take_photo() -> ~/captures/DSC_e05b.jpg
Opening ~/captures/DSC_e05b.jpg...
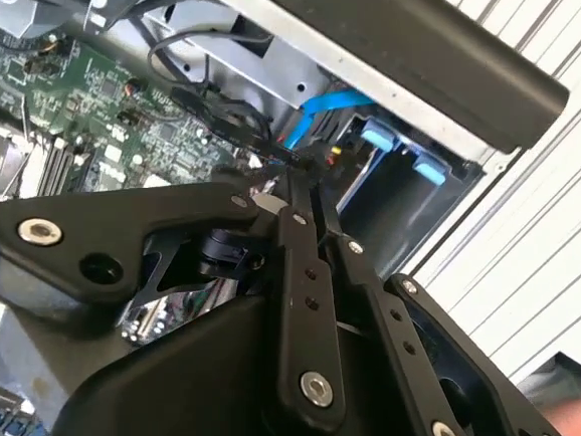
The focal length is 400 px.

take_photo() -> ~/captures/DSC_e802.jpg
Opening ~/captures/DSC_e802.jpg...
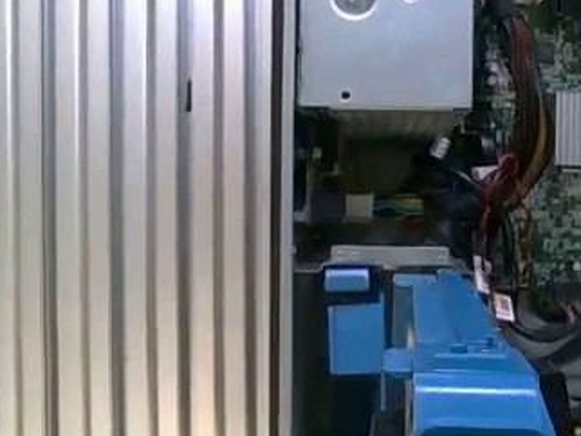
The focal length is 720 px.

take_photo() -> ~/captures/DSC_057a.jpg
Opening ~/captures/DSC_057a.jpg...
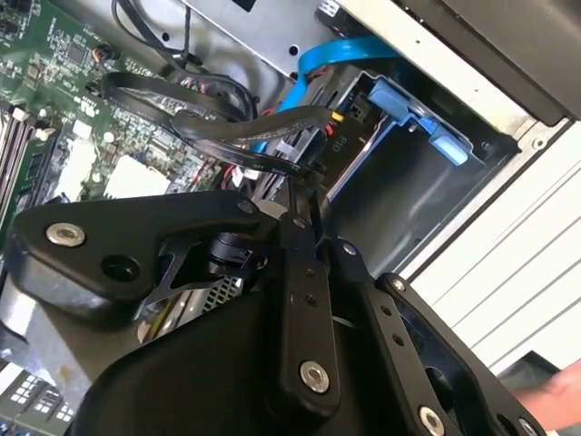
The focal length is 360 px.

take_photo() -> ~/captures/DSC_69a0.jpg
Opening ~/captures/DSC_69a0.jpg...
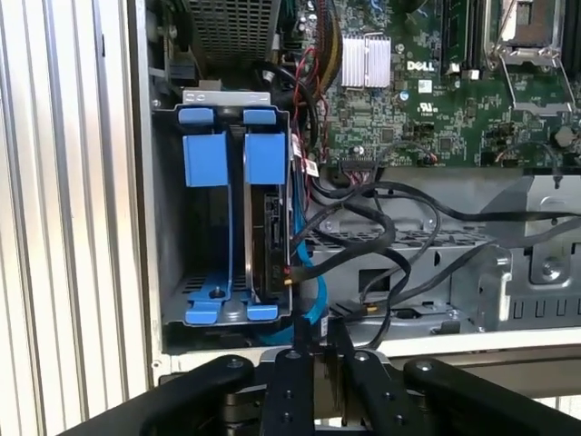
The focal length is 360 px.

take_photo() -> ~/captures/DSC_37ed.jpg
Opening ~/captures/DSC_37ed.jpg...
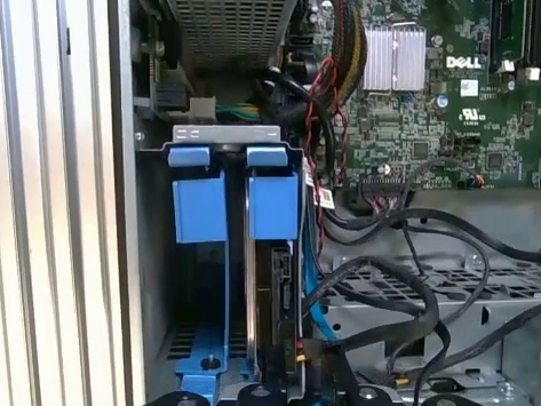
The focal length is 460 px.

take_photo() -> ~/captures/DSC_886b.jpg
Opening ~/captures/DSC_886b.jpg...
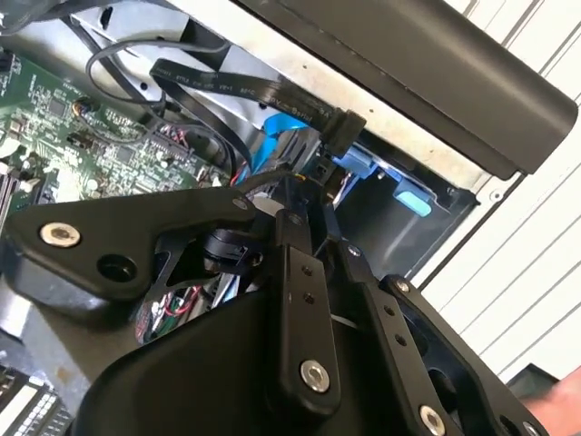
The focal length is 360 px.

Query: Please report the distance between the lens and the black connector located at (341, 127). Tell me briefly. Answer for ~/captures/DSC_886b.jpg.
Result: The black connector located at (341, 127) sits about 4.2 inches away.
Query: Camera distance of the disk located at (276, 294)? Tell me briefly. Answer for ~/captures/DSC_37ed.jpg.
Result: Close to 7.8 inches.
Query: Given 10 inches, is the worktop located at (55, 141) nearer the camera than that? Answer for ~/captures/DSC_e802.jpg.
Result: no
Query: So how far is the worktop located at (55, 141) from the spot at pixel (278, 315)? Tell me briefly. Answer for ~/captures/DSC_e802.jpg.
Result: Roughly 9.2 inches.
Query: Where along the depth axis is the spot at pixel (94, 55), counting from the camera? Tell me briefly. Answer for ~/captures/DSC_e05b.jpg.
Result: Somewhere near 12.9 inches.
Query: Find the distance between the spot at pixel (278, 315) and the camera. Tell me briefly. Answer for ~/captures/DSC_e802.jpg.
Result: Close to 10.1 inches.
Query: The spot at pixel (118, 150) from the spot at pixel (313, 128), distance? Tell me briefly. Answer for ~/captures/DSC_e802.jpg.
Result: 7.2 inches or so.
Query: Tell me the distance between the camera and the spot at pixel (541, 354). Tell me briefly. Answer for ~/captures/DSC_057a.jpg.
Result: Roughly 22.2 inches from the viewpoint.
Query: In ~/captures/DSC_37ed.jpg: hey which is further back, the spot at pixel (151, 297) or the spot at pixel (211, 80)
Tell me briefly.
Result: The spot at pixel (211, 80) is more distant.
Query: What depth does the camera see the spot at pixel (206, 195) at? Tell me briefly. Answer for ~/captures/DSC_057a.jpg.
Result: It's about 4.3 inches away.
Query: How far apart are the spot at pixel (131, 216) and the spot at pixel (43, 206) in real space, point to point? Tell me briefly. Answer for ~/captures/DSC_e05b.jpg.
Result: I get 0.7 inches.
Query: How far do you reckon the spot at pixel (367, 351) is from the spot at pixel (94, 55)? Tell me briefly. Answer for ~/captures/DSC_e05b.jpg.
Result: approx 13.4 inches
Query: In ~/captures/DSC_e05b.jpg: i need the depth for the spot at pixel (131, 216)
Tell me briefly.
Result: I'd estimate 3.4 inches.
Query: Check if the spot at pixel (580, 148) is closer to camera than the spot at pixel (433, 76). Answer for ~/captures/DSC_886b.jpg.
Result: no
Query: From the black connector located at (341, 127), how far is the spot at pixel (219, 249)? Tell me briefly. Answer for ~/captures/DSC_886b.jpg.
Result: Roughly 2.0 inches in a straight line.
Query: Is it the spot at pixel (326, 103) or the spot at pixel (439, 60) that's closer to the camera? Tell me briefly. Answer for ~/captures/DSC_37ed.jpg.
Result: the spot at pixel (326, 103)
